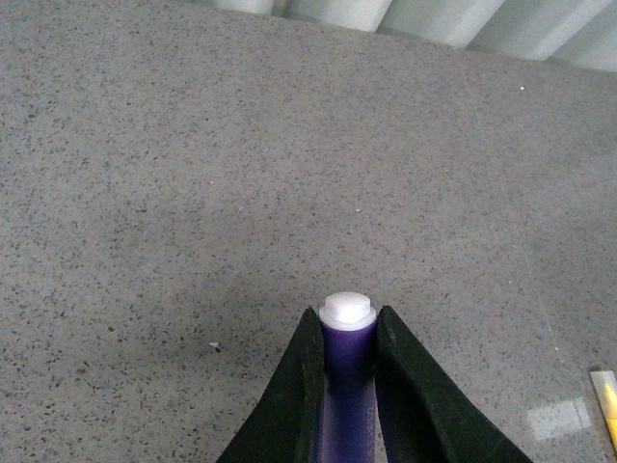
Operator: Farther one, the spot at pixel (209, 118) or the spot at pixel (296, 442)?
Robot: The spot at pixel (209, 118).
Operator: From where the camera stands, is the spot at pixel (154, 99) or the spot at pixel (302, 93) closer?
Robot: The spot at pixel (154, 99).
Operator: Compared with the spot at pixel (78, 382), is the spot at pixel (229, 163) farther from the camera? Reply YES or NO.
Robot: YES.
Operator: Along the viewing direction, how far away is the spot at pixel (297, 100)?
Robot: 341 mm.
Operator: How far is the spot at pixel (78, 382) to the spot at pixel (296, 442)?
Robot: 202 mm.
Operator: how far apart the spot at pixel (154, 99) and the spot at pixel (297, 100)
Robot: 119 mm.
